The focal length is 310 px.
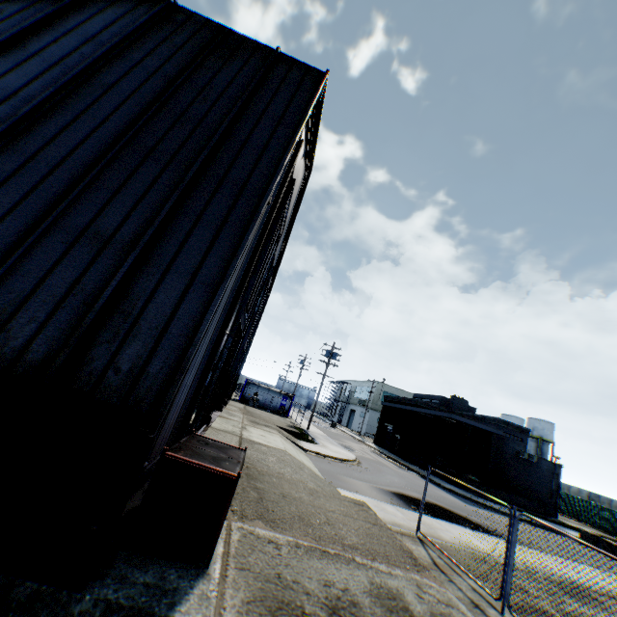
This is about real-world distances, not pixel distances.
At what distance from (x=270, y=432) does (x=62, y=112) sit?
56.0 feet

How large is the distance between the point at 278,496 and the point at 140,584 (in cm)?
484

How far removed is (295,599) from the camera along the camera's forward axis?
13.8 ft

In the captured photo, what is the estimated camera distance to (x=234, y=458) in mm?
5504

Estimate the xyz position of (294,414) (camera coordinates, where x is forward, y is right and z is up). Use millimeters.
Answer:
(51469, -2332, -17612)

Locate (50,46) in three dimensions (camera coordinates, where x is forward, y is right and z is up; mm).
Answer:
(6340, -5300, 5379)

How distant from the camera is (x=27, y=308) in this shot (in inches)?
165

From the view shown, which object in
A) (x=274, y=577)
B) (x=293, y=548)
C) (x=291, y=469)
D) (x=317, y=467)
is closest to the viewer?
(x=274, y=577)

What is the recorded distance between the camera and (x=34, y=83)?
19.1 ft

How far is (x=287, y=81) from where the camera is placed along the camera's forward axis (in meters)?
7.94

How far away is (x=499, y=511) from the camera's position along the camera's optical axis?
73.7 ft

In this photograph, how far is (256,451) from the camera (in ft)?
40.1

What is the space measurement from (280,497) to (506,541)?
555 centimetres

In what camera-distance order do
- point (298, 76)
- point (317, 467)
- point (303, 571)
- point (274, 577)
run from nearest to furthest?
point (274, 577) < point (303, 571) < point (298, 76) < point (317, 467)

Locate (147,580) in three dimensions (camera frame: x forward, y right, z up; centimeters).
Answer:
(363, -190, -321)

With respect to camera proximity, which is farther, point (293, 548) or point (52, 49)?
point (52, 49)

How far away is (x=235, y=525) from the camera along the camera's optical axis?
567 centimetres

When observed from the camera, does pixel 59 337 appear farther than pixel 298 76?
No

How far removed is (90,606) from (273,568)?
8.21ft

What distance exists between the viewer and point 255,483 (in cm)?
839

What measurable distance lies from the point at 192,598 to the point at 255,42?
11534mm

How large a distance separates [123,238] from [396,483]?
2143 centimetres

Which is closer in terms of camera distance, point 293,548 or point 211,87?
point 293,548
